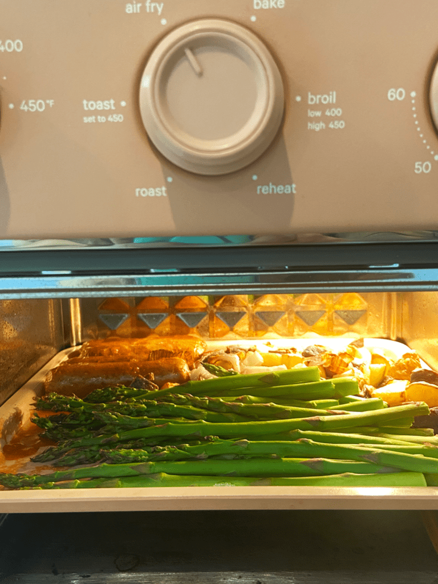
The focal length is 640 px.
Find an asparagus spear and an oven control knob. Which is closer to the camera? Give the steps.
Asparagus spear: pixel (244, 481), depth ≈ 31.7 cm
Oven control knob: pixel (211, 96), depth ≈ 20.8 cm
Compare the depths: 20.8 < 31.7
Answer: oven control knob
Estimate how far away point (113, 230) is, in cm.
21.9
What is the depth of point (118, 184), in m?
0.216
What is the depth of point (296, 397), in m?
0.392
